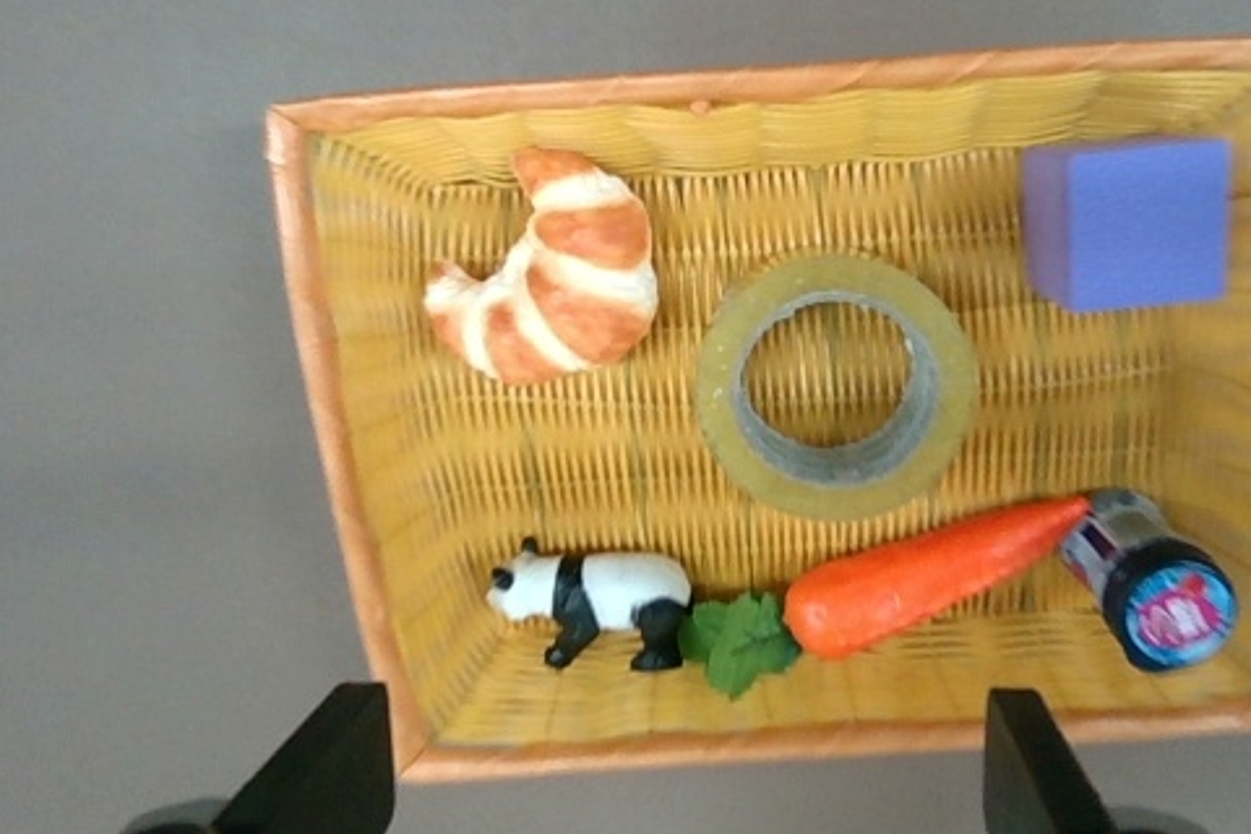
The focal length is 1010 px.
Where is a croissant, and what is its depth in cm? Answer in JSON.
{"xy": [566, 303], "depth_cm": 39.8}
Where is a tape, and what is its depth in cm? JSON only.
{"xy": [861, 478], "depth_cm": 42.0}
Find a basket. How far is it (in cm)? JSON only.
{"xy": [1197, 405], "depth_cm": 44.6}
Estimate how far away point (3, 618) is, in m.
0.482
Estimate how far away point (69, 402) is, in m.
0.460
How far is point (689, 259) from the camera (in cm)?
44.6
